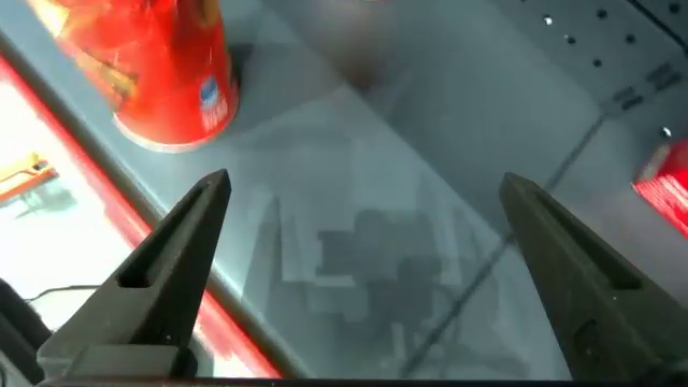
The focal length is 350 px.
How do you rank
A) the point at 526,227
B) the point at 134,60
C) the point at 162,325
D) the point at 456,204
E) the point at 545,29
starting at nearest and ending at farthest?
the point at 162,325 < the point at 526,227 < the point at 134,60 < the point at 456,204 < the point at 545,29

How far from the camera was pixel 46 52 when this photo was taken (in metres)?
0.205

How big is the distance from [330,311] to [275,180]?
0.080 meters

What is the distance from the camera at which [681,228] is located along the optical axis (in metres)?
0.270

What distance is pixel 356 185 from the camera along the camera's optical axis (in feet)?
0.715

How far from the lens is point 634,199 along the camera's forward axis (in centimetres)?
27.5

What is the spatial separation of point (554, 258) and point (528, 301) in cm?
15.0

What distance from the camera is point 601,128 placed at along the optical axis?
29.5cm

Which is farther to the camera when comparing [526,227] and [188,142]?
[188,142]

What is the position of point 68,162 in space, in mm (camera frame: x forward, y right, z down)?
(191, -151, -17)

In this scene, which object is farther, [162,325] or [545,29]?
[545,29]

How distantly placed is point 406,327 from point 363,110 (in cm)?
14.0

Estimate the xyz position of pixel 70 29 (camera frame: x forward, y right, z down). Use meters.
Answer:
(0.113, -0.089, -0.054)

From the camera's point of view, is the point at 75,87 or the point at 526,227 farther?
the point at 75,87

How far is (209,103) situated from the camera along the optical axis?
0.174m

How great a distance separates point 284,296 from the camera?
18.4 centimetres

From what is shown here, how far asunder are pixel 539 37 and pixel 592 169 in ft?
0.402

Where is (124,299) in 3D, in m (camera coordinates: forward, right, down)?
(0.071, -0.045, 0.022)

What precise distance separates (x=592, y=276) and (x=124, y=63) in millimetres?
161

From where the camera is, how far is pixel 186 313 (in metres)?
0.087

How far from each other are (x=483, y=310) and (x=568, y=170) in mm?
139

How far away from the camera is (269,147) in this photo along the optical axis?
213 mm

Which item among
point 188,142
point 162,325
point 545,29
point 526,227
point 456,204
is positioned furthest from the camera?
point 545,29
